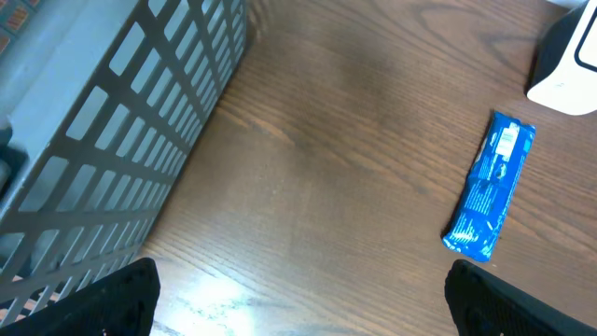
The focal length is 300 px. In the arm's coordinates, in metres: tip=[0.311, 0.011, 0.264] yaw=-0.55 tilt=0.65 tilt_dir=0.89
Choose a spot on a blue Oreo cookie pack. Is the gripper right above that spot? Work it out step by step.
Blue Oreo cookie pack: at (492, 178)
Going straight down, the gripper lands at: (275, 239)
Gap right in the picture ≈ 0.264 m
Gap up in the picture ≈ 0.075 m
Picture right, in the arm's axes = (cos(yaw), sin(yaw)) = (cos(-0.55), sin(-0.55)) = (0.853, -0.523)
Picture up, in the arm's axes = (-sin(yaw), cos(yaw)) = (0.523, 0.853)
Move = gap right × picture right + gap up × picture up = 0.264 × (0.853, -0.523) + 0.075 × (0.523, 0.853) = (0.264, -0.074) m
New position = tip + move = (0.311, 0.011) + (0.264, -0.074) = (0.575, -0.063) m
Length of the move = √(0.264² + (-0.074)²) = 0.274 m
Lined up (within 0.02 m)? 0.274 ≥ 0.02, so no
